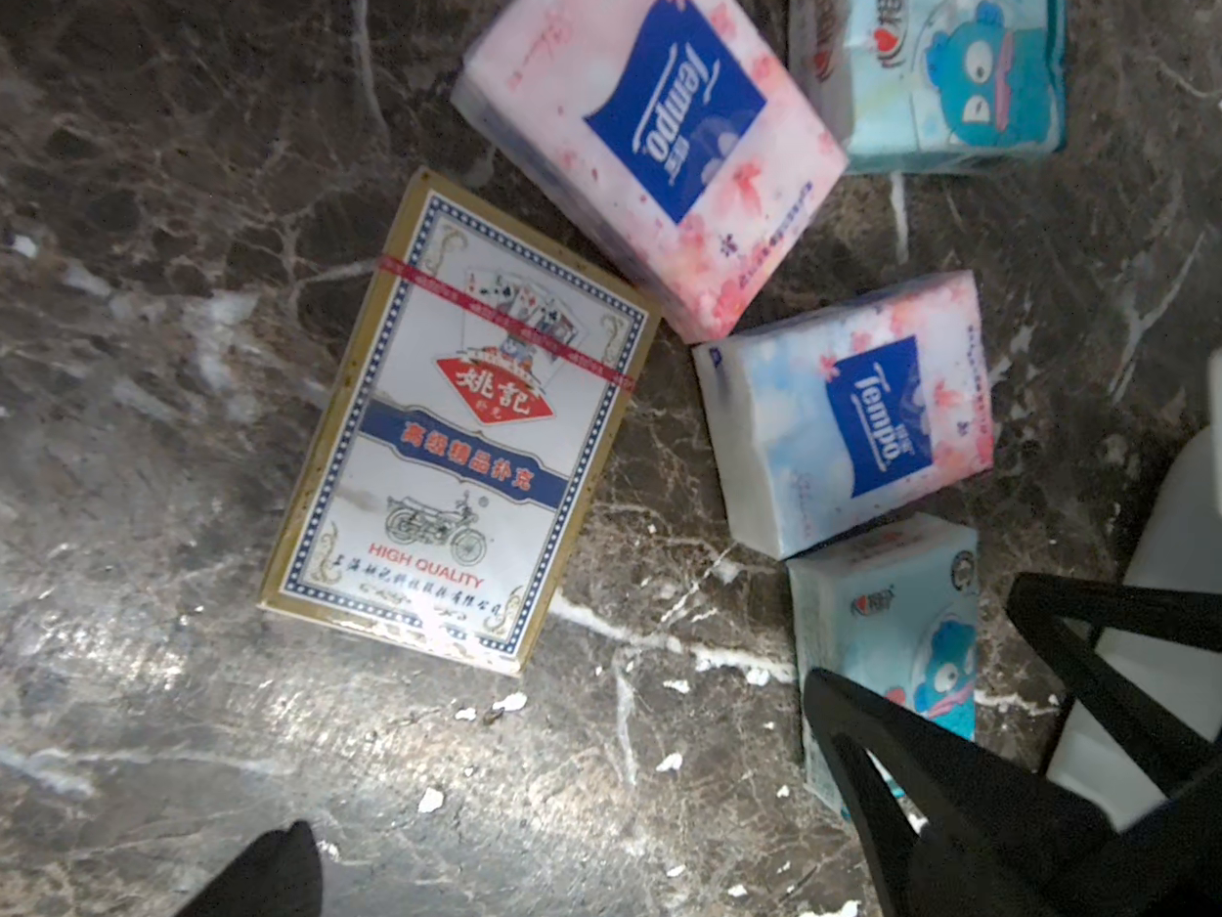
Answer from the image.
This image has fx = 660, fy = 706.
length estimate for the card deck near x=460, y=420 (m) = 0.087
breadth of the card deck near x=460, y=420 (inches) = 2.2
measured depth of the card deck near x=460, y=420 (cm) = 13.9
